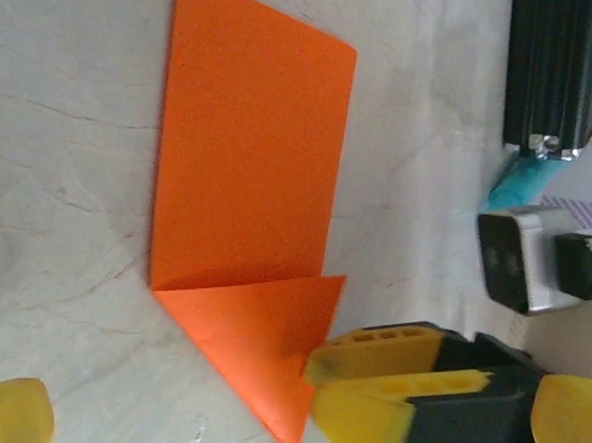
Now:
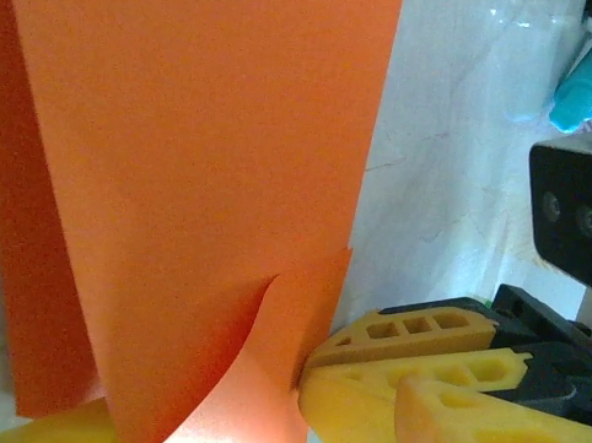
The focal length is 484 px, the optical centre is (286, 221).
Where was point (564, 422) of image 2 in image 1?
on the gripper
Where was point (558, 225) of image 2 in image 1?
moved
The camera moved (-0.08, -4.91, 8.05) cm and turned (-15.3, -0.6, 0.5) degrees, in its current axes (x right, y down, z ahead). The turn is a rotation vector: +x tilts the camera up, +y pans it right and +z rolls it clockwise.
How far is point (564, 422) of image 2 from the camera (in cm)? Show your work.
Same point in image 1: it moves with the camera, so can't triangulate
Depth: about 7.0 cm
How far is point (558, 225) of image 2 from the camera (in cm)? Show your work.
Same point in image 1: it moved, so can't triangulate
Depth: about 15.9 cm
